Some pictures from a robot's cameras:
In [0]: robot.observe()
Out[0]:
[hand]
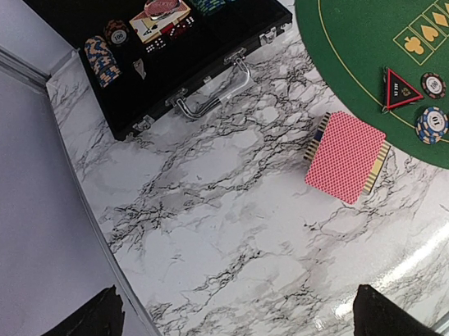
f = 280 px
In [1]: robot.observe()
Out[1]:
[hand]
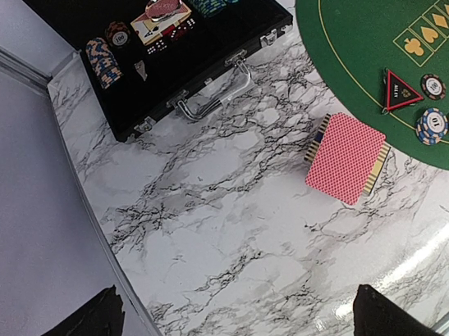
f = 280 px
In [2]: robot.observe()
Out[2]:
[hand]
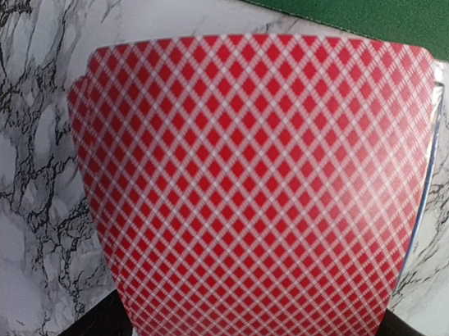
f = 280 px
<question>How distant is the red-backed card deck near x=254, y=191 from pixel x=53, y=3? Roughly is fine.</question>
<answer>4 inches</answer>
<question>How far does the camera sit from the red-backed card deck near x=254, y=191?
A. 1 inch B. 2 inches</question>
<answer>B</answer>
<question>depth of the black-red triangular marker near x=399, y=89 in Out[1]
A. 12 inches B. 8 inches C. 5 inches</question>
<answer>A</answer>
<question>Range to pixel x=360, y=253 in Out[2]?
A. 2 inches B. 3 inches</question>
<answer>A</answer>
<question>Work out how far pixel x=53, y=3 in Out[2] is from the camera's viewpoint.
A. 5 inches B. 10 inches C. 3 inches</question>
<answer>C</answer>
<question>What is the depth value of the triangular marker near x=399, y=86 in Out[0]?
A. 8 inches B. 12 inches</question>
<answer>B</answer>
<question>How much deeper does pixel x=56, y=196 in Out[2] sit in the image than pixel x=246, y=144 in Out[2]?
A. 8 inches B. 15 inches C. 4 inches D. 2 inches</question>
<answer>D</answer>
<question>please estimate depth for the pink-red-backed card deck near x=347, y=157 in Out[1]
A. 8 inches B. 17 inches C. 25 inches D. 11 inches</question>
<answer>D</answer>
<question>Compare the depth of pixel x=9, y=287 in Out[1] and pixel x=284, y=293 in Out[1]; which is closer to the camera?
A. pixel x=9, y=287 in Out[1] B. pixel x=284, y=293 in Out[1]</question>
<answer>A</answer>
